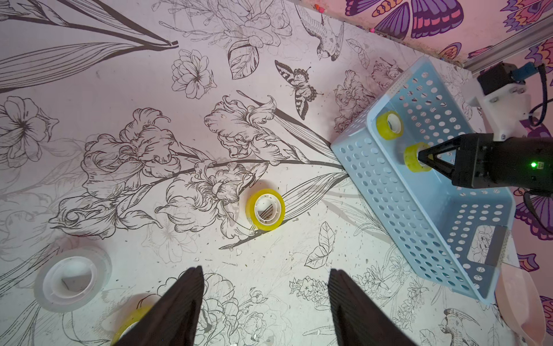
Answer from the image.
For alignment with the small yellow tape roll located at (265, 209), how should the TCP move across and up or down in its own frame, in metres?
Move the gripper 0.002m left and 0.071m down.
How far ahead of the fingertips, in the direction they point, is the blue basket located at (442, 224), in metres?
Approximately 0.222m.
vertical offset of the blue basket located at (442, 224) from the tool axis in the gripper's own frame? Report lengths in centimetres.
Move the gripper 16.5cm down.
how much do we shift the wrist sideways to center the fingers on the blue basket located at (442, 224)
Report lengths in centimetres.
About 33.5cm right.
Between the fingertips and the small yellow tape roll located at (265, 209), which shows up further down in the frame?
In the frame, the fingertips appear further down.
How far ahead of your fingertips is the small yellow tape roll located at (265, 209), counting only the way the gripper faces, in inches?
About 5.6in.
